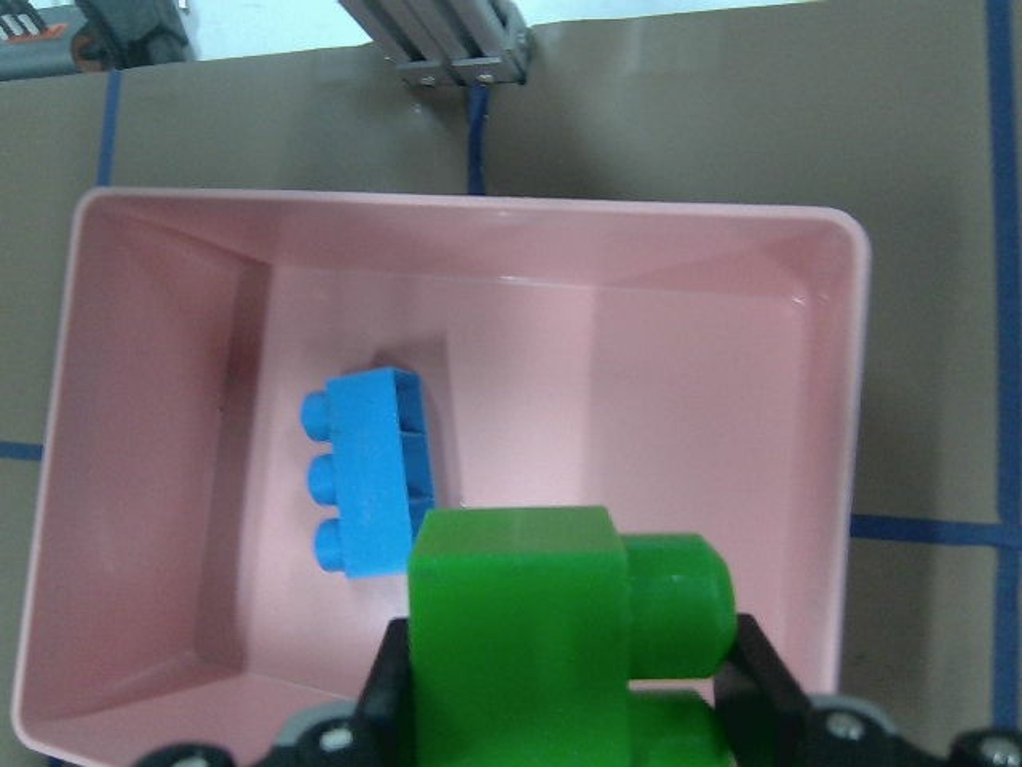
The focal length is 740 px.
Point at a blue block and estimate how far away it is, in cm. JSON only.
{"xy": [371, 416], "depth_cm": 34.7}
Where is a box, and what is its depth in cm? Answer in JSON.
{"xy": [650, 360], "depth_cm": 34.8}
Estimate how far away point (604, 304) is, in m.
0.36
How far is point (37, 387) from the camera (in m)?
0.46
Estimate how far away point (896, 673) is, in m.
0.31
